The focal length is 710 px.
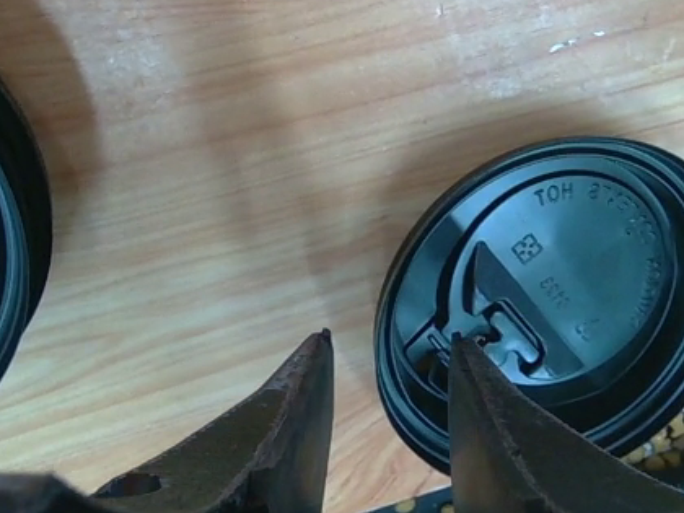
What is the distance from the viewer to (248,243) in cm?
16.4

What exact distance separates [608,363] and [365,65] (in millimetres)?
101

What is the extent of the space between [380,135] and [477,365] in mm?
58

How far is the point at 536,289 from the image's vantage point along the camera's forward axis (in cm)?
17.0

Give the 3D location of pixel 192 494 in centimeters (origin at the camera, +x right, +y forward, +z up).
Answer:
(-1.5, 7.2, -2.4)

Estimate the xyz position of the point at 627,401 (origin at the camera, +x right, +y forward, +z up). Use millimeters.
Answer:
(76, 180, -38)

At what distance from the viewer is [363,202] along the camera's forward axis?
16.2 centimetres

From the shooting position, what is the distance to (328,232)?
0.164 meters

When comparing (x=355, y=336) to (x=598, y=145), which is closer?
(x=598, y=145)

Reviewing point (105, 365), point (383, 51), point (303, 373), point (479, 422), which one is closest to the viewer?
point (479, 422)

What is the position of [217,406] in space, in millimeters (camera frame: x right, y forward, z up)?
(-32, 184, -39)

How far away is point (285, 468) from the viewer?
0.084 m

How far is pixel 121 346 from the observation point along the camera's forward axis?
172 mm

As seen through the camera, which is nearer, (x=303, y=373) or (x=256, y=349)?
(x=303, y=373)

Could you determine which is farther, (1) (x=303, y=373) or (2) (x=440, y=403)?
(2) (x=440, y=403)

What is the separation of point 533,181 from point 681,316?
57 millimetres

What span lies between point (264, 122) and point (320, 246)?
3.2 centimetres

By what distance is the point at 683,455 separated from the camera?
0.747ft

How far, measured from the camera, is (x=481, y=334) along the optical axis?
17.3 centimetres

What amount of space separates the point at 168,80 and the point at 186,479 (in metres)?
0.093

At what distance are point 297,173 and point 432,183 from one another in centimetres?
3.1

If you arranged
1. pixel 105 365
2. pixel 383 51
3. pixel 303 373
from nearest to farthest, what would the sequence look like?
pixel 303 373 < pixel 383 51 < pixel 105 365

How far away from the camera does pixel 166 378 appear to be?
0.178m
